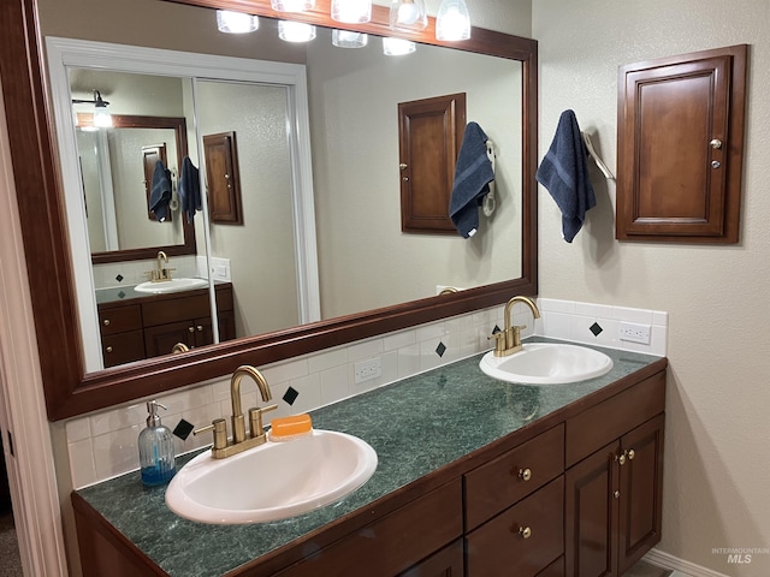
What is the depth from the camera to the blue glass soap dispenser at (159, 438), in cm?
150.9
